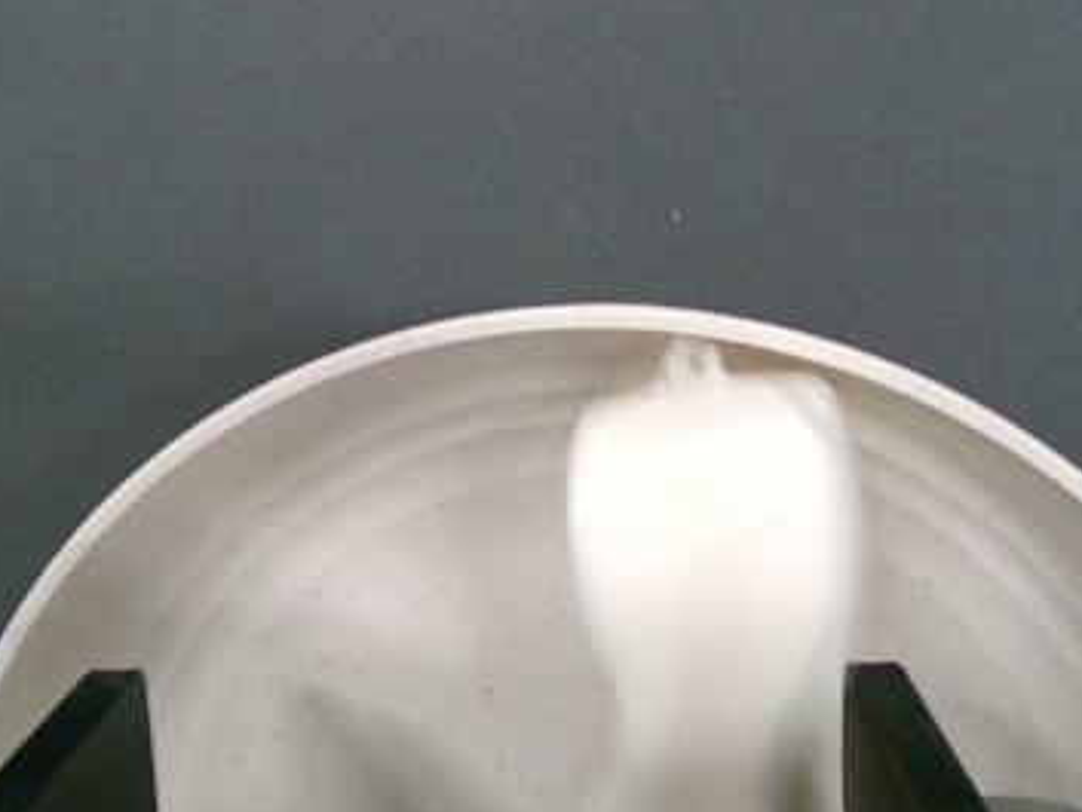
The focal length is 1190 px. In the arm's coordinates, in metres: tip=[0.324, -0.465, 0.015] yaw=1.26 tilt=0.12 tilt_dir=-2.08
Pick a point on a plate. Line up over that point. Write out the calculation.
Plate: pixel (332, 574)
Going straight down, the gripper lands at: (524, 689)
Error right in the picture ≈ -0.030 m
Error up in the picture ≈ 0.018 m
Picture right, in the arm's axes = (cos(yaw), sin(yaw)) = (cos(1.26), sin(1.26)) = (0.306, 0.952)
Picture up, in the arm's axes = (-sin(yaw), cos(yaw)) = (-0.952, 0.306)
Move = error right × picture right + error up × picture up = -0.030 × (0.306, 0.952) + 0.018 × (-0.952, 0.306) = (-0.026, -0.023) m
Goal = tip + move = (0.324, -0.465) + (-0.026, -0.023) = (0.298, -0.488) m
Distance to move = √((-0.026)² + (-0.023)²) = 0.035 m
Lined up before the move (within 0.02 m)? 0.035 ≥ 0.02, so no
